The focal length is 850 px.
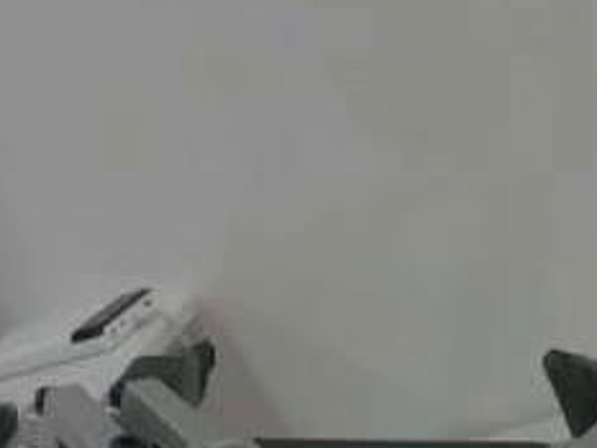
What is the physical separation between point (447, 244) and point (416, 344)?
0.095m

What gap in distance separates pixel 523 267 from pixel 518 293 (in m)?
0.023

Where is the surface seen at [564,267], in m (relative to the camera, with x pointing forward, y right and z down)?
(0.692, 0.222, 0.036)

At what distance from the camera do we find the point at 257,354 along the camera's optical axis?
78.2cm

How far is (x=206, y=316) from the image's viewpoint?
0.785 metres

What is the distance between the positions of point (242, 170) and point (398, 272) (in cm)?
16.2

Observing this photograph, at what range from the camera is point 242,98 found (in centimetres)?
72.3

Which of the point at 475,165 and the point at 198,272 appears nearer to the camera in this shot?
the point at 475,165

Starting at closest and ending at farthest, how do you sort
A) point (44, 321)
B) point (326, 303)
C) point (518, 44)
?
1. point (518, 44)
2. point (326, 303)
3. point (44, 321)

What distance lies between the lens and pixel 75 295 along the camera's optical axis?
2.666 feet

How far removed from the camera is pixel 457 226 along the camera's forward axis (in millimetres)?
705

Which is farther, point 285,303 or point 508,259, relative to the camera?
point 285,303

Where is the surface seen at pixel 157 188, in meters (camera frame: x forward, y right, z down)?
(0.764, -0.125, -0.033)

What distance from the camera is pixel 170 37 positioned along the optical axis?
0.724m

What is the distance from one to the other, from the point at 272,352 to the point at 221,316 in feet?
0.186

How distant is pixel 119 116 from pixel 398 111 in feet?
0.820

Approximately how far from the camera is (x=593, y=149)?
66.1 cm

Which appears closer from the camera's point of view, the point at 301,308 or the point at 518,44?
the point at 518,44

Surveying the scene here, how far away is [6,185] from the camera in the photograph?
80.2 cm

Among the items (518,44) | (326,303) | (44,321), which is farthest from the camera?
(44,321)

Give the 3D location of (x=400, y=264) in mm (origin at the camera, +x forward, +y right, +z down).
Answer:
(726, 89, 34)

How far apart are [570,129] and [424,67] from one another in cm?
12.7

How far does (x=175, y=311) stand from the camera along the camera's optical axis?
75.5 cm
